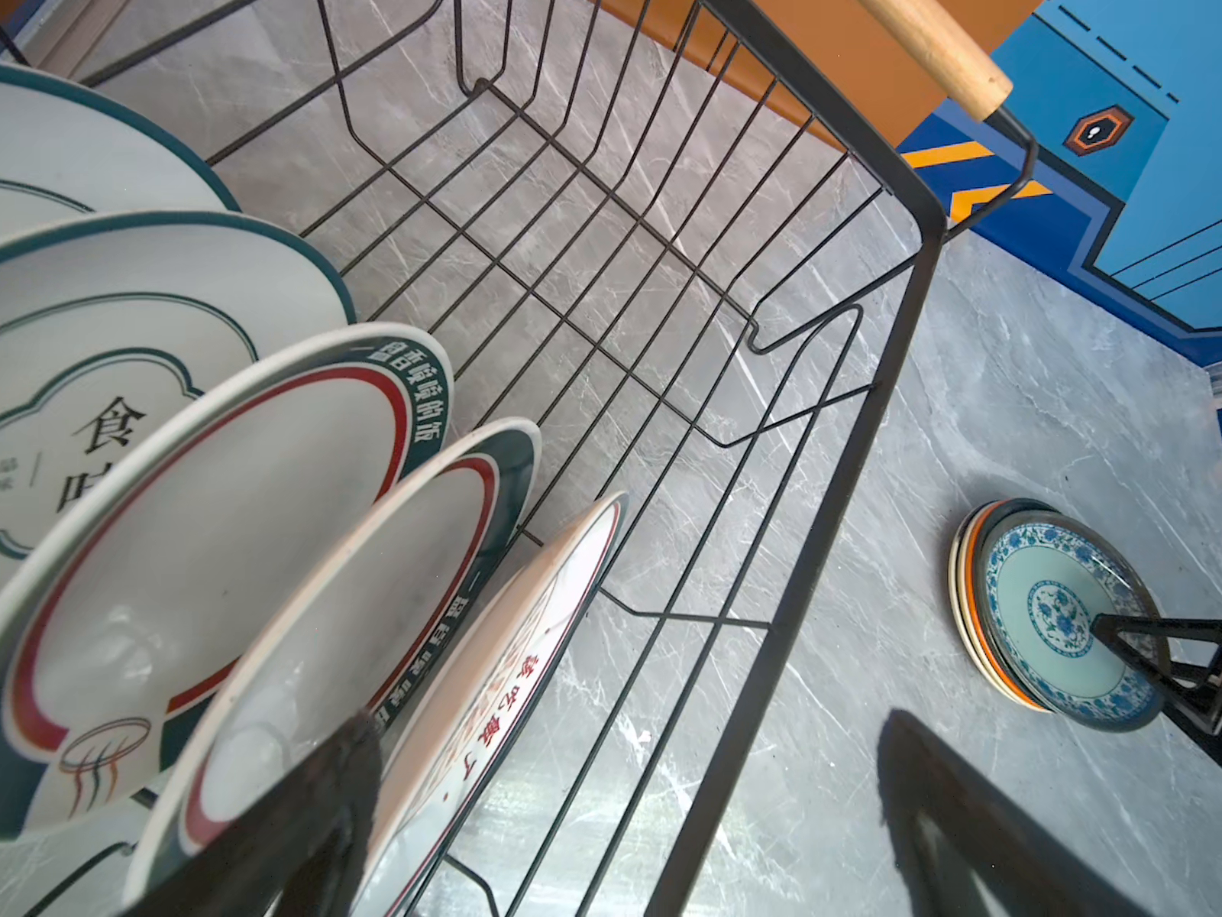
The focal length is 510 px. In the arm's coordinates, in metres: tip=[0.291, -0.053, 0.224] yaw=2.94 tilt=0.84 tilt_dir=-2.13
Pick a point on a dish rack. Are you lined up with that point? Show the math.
Dish rack: pixel (754, 338)
Where the gripper would land if it went straight down: (486, 665)
Error right in the image ≈ 0.187 m
Error up in the image ≈ 0.220 m
Image right, in the arm's axes = (cos(yaw), sin(yaw)) = (cos(2.94), sin(2.94)) = (-0.980, 0.200)
Image up, in the arm's axes = (-sin(yaw), cos(yaw)) = (-0.200, -0.980)
Move = error right * image right + error up * image up = 0.187 * (-0.980, 0.200) + 0.220 * (-0.200, -0.980) = (-0.227, -0.178) m
Target = tip + move = (0.291, -0.053) + (-0.227, -0.178) = (0.064, -0.231) m
Length of the move = sqrt((-0.227)^2 + (-0.178)^2) = 0.288 m
Lined up (within 0.02 m)? 0.288 >= 0.02, so no
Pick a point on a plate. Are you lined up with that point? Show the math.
Plate: pixel (66, 701)
Where the gripper would land if it went straight down: (486, 665)
Error right in the image ≈ -0.128 m
Error up in the image ≈ 0.000 m
Image right, in the arm's axes = (cos(yaw), sin(yaw)) = (cos(2.94), sin(2.94)) = (-0.980, 0.200)
Image up, in the arm's axes = (-sin(yaw), cos(yaw)) = (-0.200, -0.980)
Move = error right * image right + error up * image up = -0.128 * (-0.980, 0.200) + 0.000 * (-0.200, -0.980) = (0.125, -0.026) m
Target = tip + move = (0.291, -0.053) + (0.125, -0.026) = (0.416, -0.079) m
Length of the move = sqrt(0.125^2 + (-0.026)^2) = 0.128 m
Lined up (within 0.02 m)? 0.128 >= 0.02, so no
